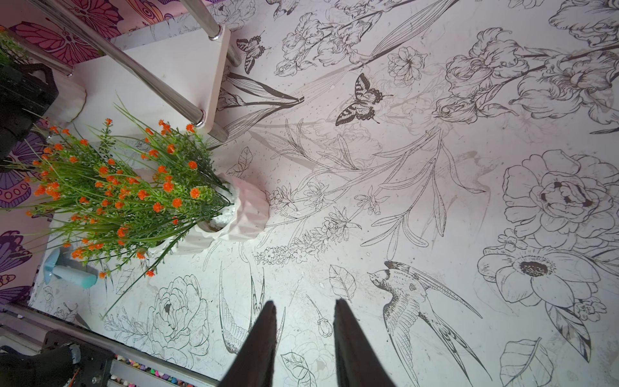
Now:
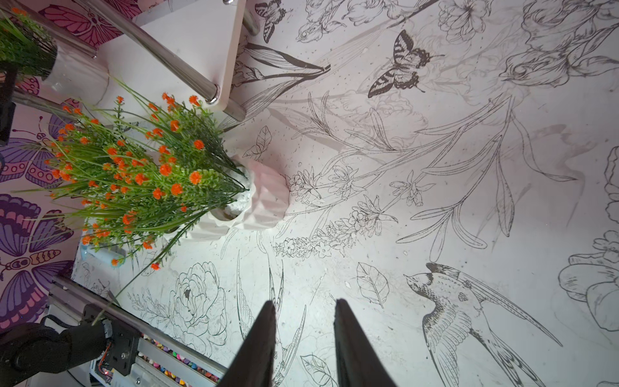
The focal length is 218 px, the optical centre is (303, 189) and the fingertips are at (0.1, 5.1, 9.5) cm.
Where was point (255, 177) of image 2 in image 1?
[240, 192]
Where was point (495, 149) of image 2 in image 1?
[431, 169]
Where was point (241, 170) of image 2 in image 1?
[227, 186]
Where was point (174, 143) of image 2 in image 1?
[168, 163]
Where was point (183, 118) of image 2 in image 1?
[178, 142]
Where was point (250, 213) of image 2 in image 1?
[235, 224]
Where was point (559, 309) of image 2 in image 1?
[479, 290]
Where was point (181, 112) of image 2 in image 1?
[176, 136]
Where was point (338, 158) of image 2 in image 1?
[311, 176]
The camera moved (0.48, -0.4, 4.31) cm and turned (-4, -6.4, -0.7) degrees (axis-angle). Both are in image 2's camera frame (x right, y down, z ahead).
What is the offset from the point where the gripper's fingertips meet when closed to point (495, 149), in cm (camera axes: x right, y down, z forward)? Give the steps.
Same point in image 1: (431, 169)
Lens distortion: small
Without the rotation = (431, 169) rotated by (4, 6.4, 0.7) degrees = (468, 153)
Parallax in x = 468 - 495 = -27 px
Pixels from centre = 468 - 303 = 165 px
Depth = (focal length * move right - pixels from centre * move ahead) / parallax = (218 * 0.48 - 165 * 4.31) / (-27) = (104.64 - 711.15) / (-27) = -606.51 / (-27) = 22.5 cm
Right of the camera ~ 19.9 cm
Down from the camera ~ -3.9 cm
Offset = (right, down, depth) - fingertips = (19.9, -3.9, 22.5) - (0.1, 5.1, 9.5) = (19.8, -9.0, 13.0) cm
Would the fingertips close on that exact spot? no
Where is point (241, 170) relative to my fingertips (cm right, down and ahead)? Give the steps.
Same point in image 1: (227, 186)
Lens distortion: small
Without the rotation = (227, 186) rotated by (4, 6.4, 0.7) degrees = (253, 170)
Parallax in x = 253 - 241 = 12 px
Pixels from centre = 253 - 303 = -50 px
Depth = (focal length * move right - pixels from centre * move ahead) / parallax = (218 * 0.48 - (-50) * 4.31) / 12 = (104.64 - (-215.5)) / 12 = 320.14 / 12 = 26.7 cm
Right of the camera ~ -7.5 cm
Down from the camera ~ -2.2 cm
Offset = (right, down, depth) - fingertips = (-7.5, -2.2, 26.7) - (0.1, 5.1, 9.5) = (-7.6, -7.3, 17.2) cm
Would the fingertips close on that exact spot? no
